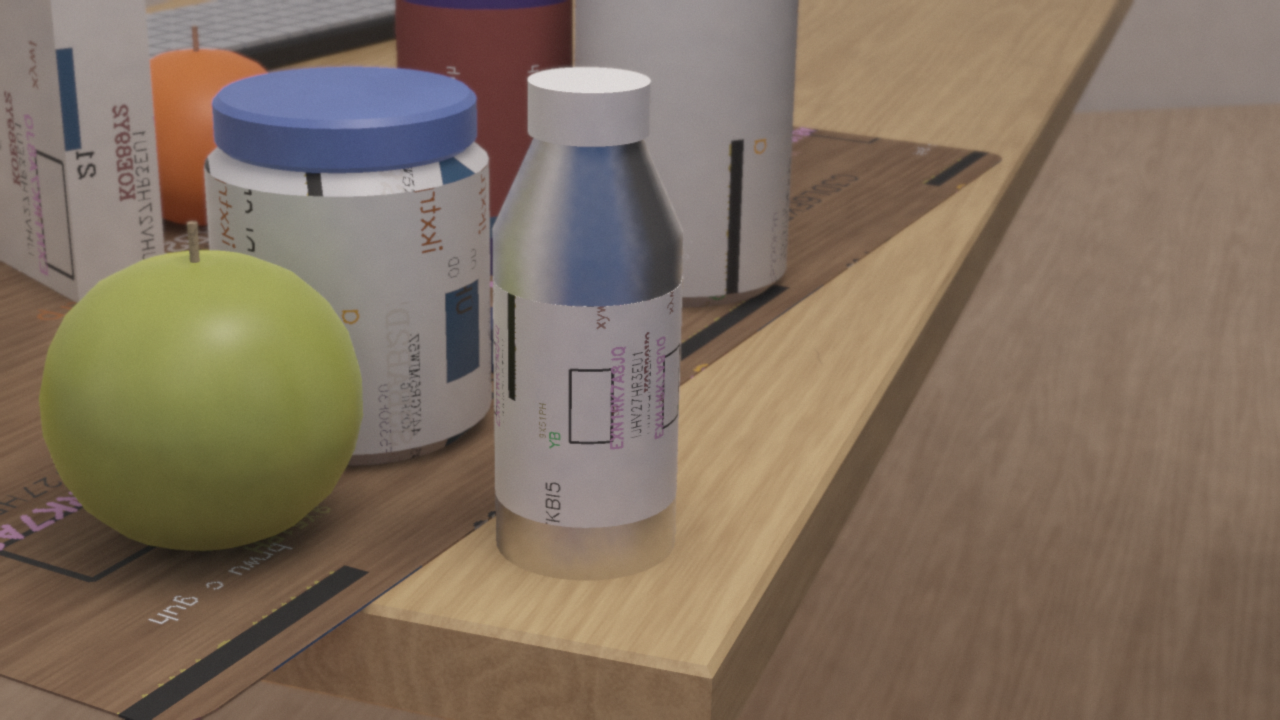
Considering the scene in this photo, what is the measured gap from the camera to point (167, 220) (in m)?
0.763

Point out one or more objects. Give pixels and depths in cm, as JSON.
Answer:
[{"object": "bottle", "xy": [587, 336], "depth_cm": 44.5}]

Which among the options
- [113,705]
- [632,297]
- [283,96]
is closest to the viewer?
[113,705]

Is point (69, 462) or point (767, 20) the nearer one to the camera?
point (69, 462)

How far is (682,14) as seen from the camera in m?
0.627

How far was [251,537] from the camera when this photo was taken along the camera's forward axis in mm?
464

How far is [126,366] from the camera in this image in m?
0.439

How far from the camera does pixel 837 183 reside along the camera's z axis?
838 mm

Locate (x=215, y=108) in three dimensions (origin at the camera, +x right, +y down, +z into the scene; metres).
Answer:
(-0.119, -0.071, 0.514)

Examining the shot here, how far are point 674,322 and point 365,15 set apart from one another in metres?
0.724

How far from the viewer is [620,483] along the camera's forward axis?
46.1 centimetres

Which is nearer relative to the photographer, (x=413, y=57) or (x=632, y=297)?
(x=632, y=297)

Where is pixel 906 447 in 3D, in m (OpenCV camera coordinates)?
(0.350, 0.115, 2.405)

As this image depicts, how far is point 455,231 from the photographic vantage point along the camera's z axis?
0.519 meters

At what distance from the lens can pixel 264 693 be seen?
1800 millimetres

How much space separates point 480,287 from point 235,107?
0.285 ft

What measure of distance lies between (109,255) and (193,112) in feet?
0.268

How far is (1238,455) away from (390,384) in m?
2.068
